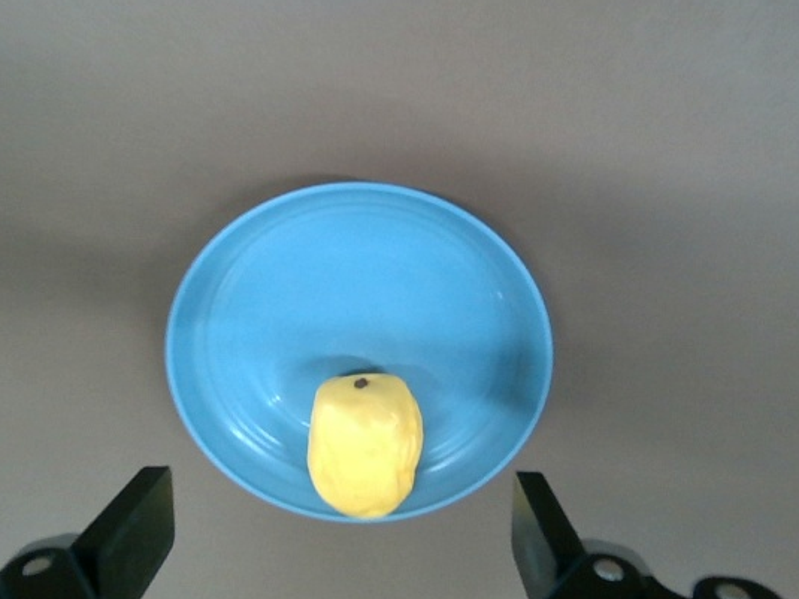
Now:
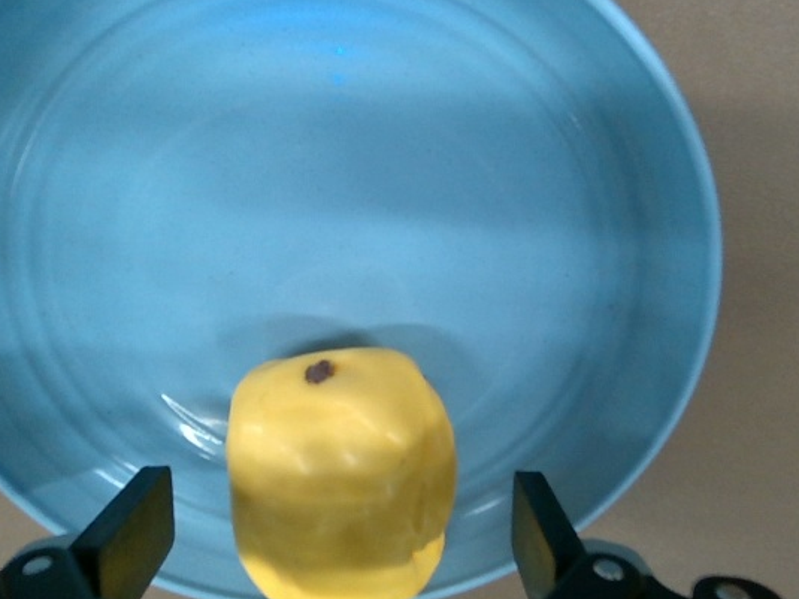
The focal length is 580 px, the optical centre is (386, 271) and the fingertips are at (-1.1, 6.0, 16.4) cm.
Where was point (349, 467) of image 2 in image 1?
[374, 429]
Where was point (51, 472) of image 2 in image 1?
[213, 431]
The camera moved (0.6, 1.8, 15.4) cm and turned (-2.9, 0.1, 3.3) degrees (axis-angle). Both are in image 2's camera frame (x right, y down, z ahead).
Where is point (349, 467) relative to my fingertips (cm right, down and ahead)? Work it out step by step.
Same point in image 1: (374, 429)
Lens distortion: small
Corrected for the turn = (374, 429) rotated by (2.9, -0.1, -3.3) degrees = (381, 398)
Disparity in y = 398 - 467 = -69 px
Pixels from centre = 398 - 271 = 127 px
Depth = (focal length * move down - pixels from centre * move ahead) / disparity = (580 * 1.8 - 127 * 15.4) / (-69) = (1044 - 1955.8) / (-69) = -911.8 / (-69) = 13.2 cm
Right of the camera = (x - centre x) * depth / focal length = (349 - 386) * 13.2 / 580 = -0.8 cm
Down from the camera = (y - centre y) * depth / focal length = (467 - 271) * 13.2 / 580 = 4.5 cm
From the fingertips = (right, down, depth) - fingertips = (-0.8, 4.5, 13.2) - (-1.1, 6.0, 16.4) = (0.3, -1.5, -3.2) cm
Between the fingers? maybe
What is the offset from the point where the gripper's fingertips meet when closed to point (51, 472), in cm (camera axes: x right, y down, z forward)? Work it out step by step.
Same point in image 1: (213, 431)
Lens distortion: small
Corrected for the turn = (213, 431) rotated by (2.9, -0.1, -3.3) degrees = (223, 409)
Disparity in x = 223 - 51 = 172 px
Pixels from centre = 223 - 386 = -163 px
Depth = (focal length * move right - pixels from centre * move ahead) / disparity = (580 * 0.6 - (-163) * 15.4) / 172 = (348 - (-2510.2)) / 172 = 2858.2 / 172 = 16.6 cm
Right of the camera = (x - centre x) * depth / focal length = (51 - 386) * 16.6 / 580 = -9.6 cm
Down from the camera = (y - centre y) * depth / focal length = (472 - 271) * 16.6 / 580 = 5.8 cm
From the fingertips = (right, down, depth) - fingertips = (-9.6, 5.8, 16.6) - (-1.1, 6.0, 16.4) = (-8.5, -0.2, 0.2) cm
Between the fingers? no
